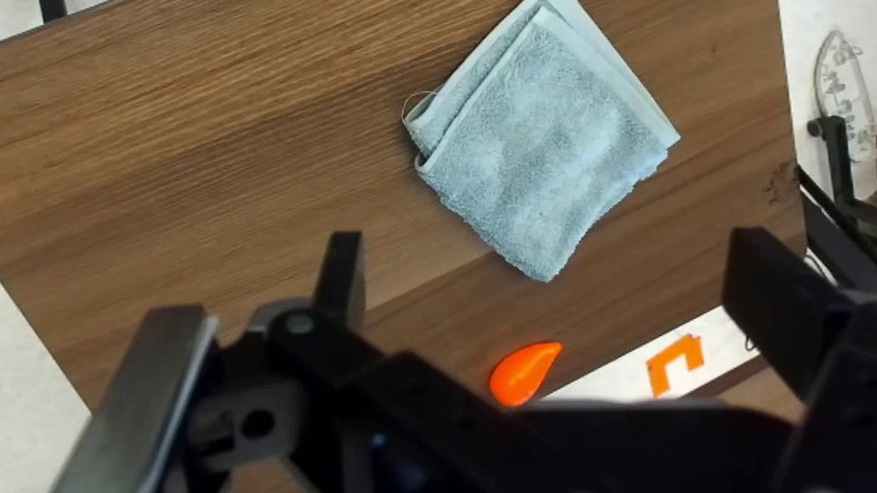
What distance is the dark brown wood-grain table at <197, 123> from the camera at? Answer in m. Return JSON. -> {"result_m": 0.466}
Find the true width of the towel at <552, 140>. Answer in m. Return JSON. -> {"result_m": 0.177}
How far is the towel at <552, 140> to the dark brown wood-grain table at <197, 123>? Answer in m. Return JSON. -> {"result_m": 0.265}
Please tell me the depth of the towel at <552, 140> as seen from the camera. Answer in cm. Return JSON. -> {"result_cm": 53.3}
